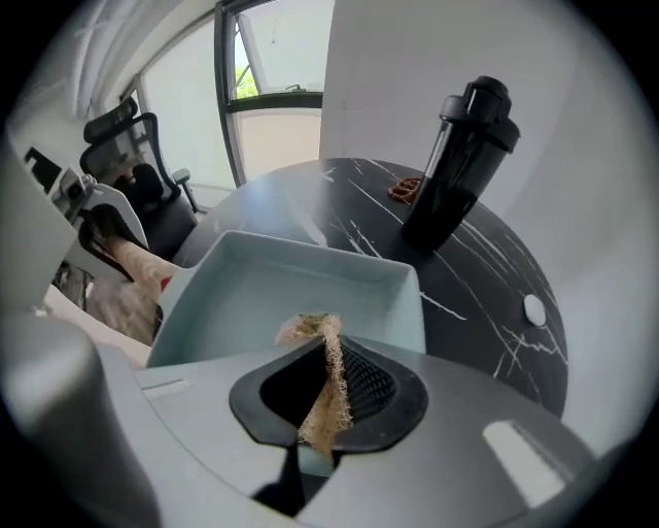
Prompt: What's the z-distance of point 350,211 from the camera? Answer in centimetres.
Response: 24.9 cm.

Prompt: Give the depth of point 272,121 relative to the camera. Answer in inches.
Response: 33.5 in.

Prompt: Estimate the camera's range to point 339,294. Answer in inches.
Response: 5.9 in.

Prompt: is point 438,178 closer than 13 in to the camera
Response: Yep.

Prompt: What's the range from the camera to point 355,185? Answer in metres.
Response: 0.316 m.

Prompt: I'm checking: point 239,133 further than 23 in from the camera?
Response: Yep.

